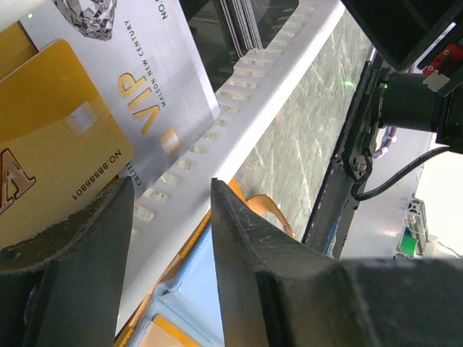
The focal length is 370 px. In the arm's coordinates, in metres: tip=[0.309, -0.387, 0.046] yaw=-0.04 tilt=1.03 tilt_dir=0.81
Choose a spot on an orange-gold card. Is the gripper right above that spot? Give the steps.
Orange-gold card: at (9, 167)
Where the gripper would land: (150, 180)
Gap right in the picture ≈ -0.059 m
Gap up in the picture ≈ 0.017 m
Picture right, in the arm's axes = (cos(yaw), sin(yaw)) = (cos(-0.04), sin(-0.04)) = (0.999, -0.040)
Picture up, in the arm's axes = (-sin(yaw), cos(yaw)) = (0.040, 0.999)
Move = gap right * picture right + gap up * picture up = -0.059 * (0.999, -0.040) + 0.017 * (0.040, 0.999) = (-0.058, 0.019) m
Goal = tip + move = (0.309, -0.387) + (-0.058, 0.019) = (0.251, -0.368) m
Length of the move = sqrt((-0.058)^2 + 0.019^2) = 0.061 m
Lined up (within 0.02 m)? 0.061 >= 0.02, so no
